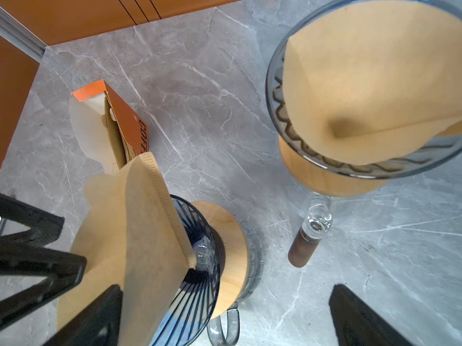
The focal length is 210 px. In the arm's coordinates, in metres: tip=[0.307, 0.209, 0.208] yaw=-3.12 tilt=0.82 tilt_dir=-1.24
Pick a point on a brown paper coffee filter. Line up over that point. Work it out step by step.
Brown paper coffee filter: pixel (392, 73)
Spot straight below the gripper: (272, 263)
Offset right in the picture ~ 0.103 m
Offset up in the picture ~ 0.122 m
Picture right, in the arm's axes = (cos(yaw), sin(yaw)) = (cos(-3.12), sin(-3.12)) = (-1.000, -0.022)
Picture up, in the arm's axes = (-sin(yaw), cos(yaw)) = (0.022, -1.000)
Move = offset right * picture right + offset up * picture up = 0.103 * (-1.000, -0.022) + 0.122 * (0.022, -1.000) = (-0.100, -0.124) m
Target = tip + move = (0.307, 0.209) + (-0.100, -0.124) = (0.207, 0.085) m
Length of the move = sqrt((-0.100)**2 + (-0.124)**2) = 0.159 m
Lined up before the move (within 0.02 m)? 0.159 >= 0.02, so no
